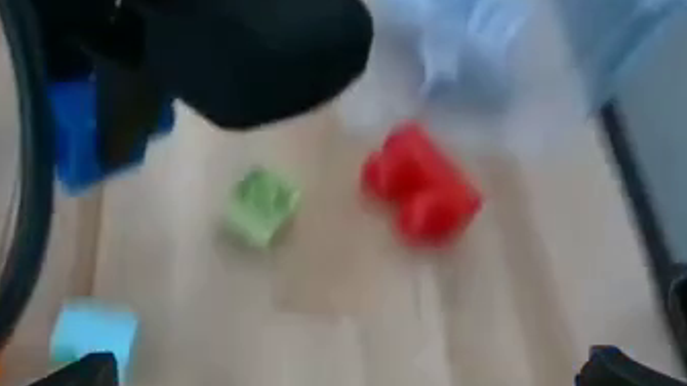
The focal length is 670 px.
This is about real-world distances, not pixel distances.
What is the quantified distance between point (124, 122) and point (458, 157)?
23.3 cm

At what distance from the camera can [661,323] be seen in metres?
0.386

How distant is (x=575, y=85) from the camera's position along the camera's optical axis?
1.331ft

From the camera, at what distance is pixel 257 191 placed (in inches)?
13.38

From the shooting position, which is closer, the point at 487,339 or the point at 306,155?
the point at 487,339

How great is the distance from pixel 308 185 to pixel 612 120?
23.1 cm

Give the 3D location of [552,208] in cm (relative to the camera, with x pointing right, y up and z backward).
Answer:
(12.5, -1.0, -41.6)

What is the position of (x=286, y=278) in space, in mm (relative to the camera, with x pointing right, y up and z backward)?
(-30, -44, -339)

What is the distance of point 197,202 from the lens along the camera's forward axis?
0.352 m

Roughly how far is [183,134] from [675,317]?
11.56 inches

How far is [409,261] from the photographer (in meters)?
0.365

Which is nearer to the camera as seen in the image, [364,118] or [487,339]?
[487,339]

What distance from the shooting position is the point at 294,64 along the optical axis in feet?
0.595

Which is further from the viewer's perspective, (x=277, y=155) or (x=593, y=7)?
(x=277, y=155)

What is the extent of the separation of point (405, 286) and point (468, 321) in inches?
1.49

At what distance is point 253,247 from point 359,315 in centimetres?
6.5

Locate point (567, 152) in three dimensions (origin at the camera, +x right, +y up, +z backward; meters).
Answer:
(0.143, 0.025, -0.447)

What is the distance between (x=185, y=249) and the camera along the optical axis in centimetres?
33.3

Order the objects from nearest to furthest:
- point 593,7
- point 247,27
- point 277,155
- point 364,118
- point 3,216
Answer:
point 247,27 → point 3,216 → point 593,7 → point 277,155 → point 364,118

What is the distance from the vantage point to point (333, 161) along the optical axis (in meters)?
0.393

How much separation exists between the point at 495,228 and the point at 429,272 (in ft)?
0.181

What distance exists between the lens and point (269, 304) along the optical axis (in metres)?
0.328

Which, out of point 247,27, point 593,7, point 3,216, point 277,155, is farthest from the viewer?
point 277,155
